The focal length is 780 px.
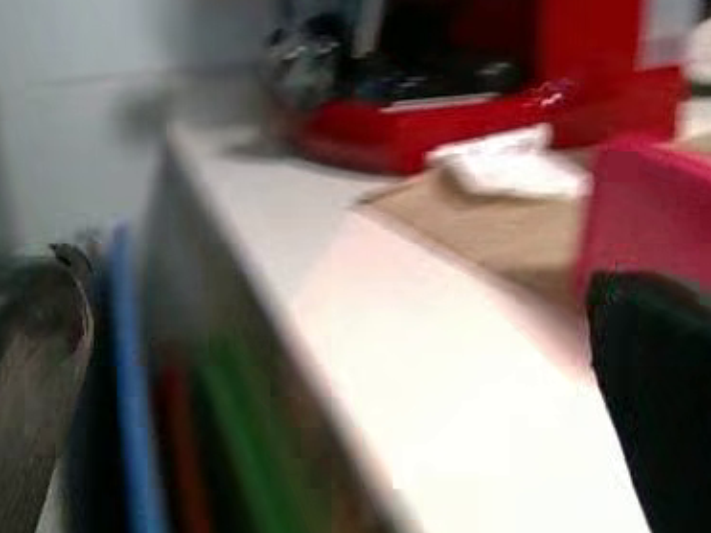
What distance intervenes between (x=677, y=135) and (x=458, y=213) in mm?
215

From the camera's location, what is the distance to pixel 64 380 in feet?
0.301

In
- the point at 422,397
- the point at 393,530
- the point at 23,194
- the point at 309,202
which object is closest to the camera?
the point at 393,530

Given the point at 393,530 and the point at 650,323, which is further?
the point at 393,530

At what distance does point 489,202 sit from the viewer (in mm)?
428

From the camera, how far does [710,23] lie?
2.116 feet

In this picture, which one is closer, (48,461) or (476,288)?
(48,461)

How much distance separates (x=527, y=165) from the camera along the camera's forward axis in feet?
1.478

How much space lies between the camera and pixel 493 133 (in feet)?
1.591

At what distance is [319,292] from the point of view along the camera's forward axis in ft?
1.113

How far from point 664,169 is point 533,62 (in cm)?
27.8

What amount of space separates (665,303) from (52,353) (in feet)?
0.228

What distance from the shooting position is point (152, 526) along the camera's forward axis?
333mm

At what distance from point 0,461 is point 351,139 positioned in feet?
1.411

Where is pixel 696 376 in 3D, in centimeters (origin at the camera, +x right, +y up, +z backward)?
(3.4, -1.1, -8.3)

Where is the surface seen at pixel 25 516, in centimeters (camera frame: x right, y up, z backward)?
(-3.4, -2.6, -7.9)

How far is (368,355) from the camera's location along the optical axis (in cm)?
28.8

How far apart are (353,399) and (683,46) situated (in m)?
0.386

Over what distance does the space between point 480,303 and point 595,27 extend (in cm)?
25.4

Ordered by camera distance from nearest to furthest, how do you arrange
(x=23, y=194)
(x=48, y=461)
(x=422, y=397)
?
(x=48, y=461)
(x=422, y=397)
(x=23, y=194)

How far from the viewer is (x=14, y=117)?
1.939 ft

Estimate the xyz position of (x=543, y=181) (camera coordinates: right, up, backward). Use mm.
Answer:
(102, 47, -436)

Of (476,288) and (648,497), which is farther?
(476,288)
